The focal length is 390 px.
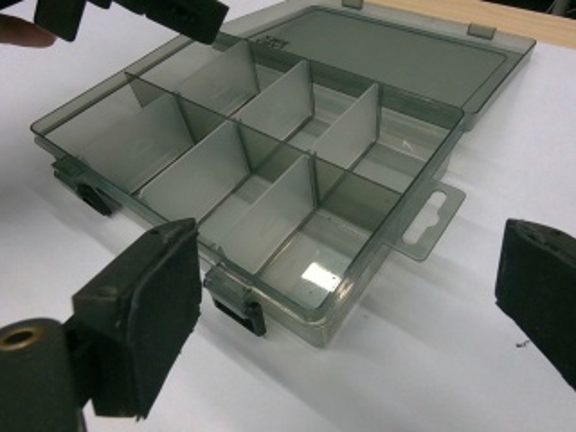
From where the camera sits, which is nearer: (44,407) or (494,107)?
(44,407)

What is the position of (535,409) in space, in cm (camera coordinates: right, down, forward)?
(9.3, 7.3, 14.1)

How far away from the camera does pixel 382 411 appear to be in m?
0.15

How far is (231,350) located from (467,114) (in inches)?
6.16

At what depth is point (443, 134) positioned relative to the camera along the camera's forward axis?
20.3 centimetres

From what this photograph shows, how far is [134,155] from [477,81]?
227mm

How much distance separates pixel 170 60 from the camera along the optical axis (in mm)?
269

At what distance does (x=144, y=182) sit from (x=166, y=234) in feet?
0.54

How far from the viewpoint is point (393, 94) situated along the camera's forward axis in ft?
0.68

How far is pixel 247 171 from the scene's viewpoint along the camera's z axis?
0.23 meters

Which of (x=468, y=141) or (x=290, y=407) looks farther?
(x=468, y=141)

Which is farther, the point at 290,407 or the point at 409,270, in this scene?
the point at 409,270

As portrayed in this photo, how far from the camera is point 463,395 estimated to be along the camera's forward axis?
0.15 m

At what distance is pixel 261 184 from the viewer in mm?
228

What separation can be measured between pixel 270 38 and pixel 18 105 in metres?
0.20

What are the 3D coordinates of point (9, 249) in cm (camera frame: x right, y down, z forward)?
(-15.2, 1.8, 22.4)

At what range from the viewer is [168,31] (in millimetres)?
364

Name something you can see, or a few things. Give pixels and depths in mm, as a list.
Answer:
- tray (249,171): 230 mm
